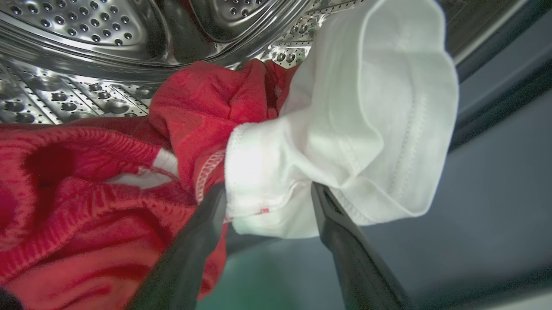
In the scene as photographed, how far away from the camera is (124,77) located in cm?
27.2

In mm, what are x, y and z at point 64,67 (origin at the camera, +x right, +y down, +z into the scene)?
(-255, -99, 241)

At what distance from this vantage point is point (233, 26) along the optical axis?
0.930 feet

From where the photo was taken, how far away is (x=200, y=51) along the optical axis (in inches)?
11.79

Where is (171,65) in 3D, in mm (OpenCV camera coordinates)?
(-151, -122, 305)

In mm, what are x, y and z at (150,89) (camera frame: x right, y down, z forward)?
(-169, -81, 283)

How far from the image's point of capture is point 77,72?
9.72 inches

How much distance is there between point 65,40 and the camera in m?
0.237

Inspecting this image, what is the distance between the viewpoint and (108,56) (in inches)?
10.27

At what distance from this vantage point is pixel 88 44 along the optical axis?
24.8 cm

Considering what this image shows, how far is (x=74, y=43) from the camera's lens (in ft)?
0.792

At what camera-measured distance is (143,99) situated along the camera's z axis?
274mm
